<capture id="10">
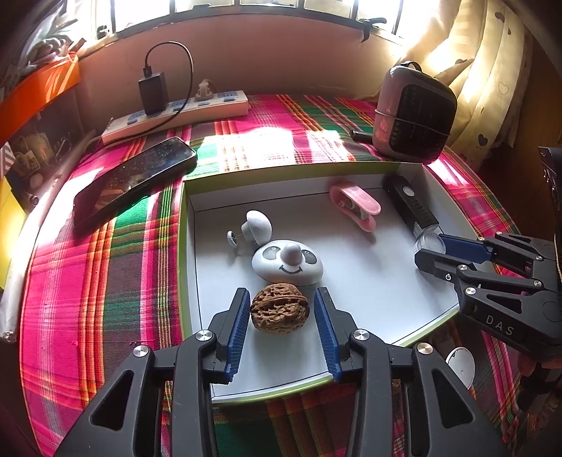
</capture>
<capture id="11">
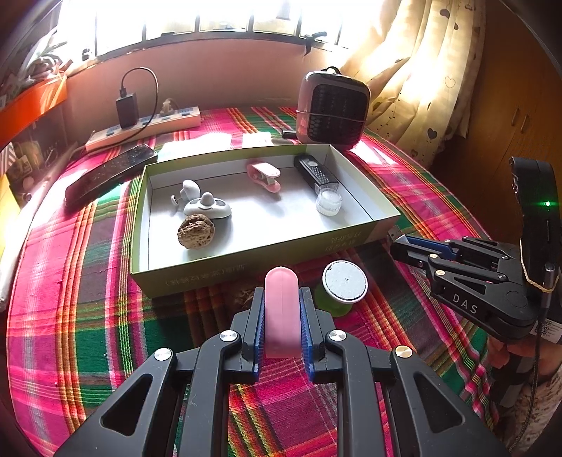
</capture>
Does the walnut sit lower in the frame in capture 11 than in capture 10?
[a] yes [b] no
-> b
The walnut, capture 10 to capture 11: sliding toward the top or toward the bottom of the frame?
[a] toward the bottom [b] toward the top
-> b
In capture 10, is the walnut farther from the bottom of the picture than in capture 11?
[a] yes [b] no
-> b
